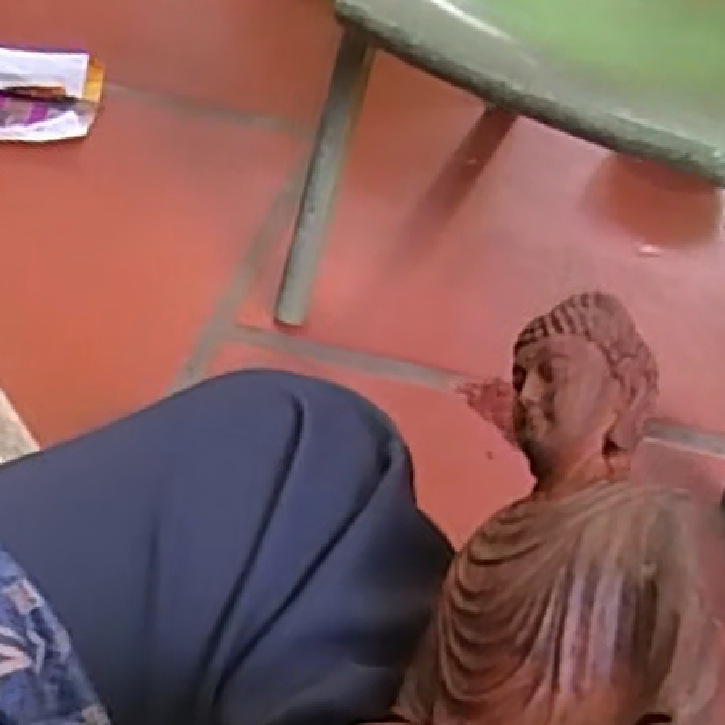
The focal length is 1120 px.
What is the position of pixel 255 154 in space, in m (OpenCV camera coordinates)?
(-0.085, -0.167, 0.892)

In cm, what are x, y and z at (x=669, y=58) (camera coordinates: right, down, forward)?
(15.7, -15.6, 56.4)

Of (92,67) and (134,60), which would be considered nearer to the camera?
(92,67)

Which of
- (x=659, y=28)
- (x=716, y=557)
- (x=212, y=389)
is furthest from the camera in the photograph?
(x=659, y=28)

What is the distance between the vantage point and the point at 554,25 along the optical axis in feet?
1.894

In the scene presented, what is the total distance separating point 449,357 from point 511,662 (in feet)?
1.365

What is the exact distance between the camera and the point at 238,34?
1078 millimetres

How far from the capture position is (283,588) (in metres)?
0.423

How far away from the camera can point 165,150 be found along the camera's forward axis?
897 millimetres

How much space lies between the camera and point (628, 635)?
13.92 inches

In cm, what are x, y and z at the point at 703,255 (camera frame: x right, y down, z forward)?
(25.3, -7.9, 82.7)

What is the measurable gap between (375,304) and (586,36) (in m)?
0.288

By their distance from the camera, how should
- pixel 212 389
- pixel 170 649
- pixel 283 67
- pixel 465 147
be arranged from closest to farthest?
pixel 170 649 → pixel 212 389 → pixel 465 147 → pixel 283 67

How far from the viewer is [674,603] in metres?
0.348

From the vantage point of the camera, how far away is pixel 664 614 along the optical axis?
13.69 inches

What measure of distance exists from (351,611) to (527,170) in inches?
20.76

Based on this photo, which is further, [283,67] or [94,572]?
[283,67]

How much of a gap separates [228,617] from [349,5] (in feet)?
1.088

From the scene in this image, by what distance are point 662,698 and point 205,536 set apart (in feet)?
0.589

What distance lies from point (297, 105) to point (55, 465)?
61.6cm

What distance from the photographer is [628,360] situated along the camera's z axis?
417mm

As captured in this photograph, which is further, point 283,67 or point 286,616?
point 283,67

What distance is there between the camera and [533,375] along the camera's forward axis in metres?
0.418
